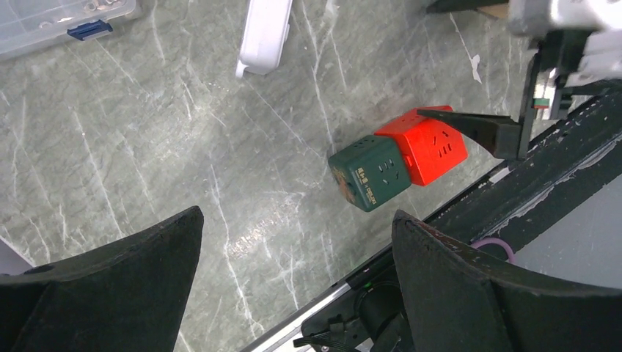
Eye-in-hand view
Sideways direction for the red adapter to reach alignment with the gripper, in image terms: left.
Best lateral move for the gripper to clear the dark green cube plug: left.
